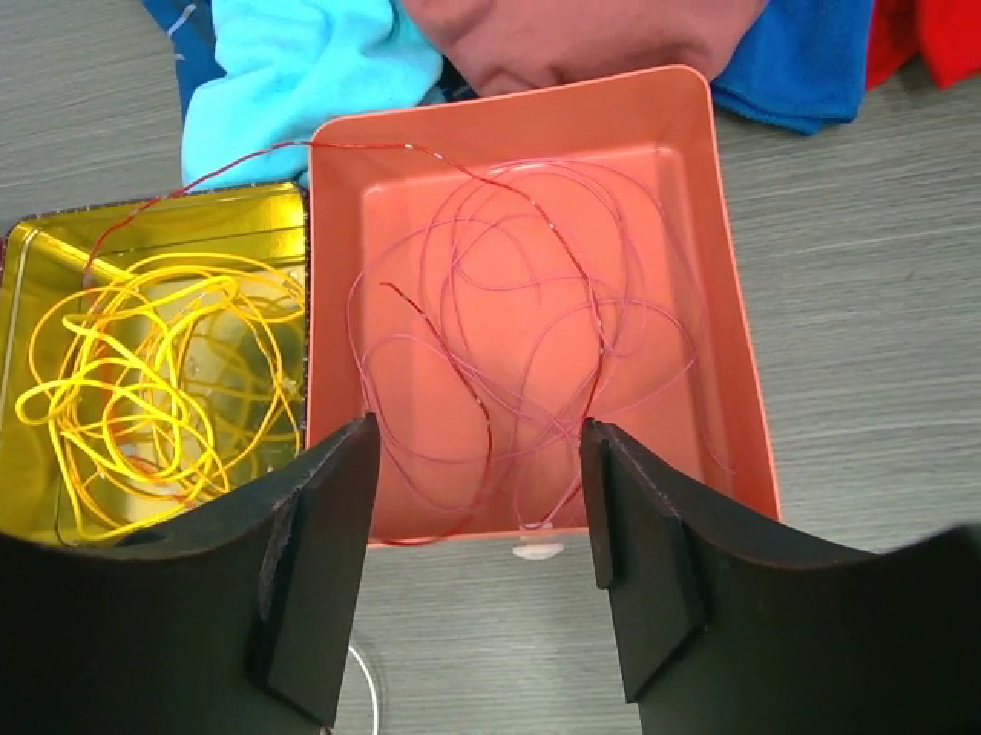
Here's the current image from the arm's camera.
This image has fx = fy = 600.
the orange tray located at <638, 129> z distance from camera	12 inches
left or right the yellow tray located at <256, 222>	Left
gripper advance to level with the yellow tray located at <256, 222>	7 inches
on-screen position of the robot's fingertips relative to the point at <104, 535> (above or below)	Above
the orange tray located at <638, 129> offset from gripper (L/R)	3 inches to the right
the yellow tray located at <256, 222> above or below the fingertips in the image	Above
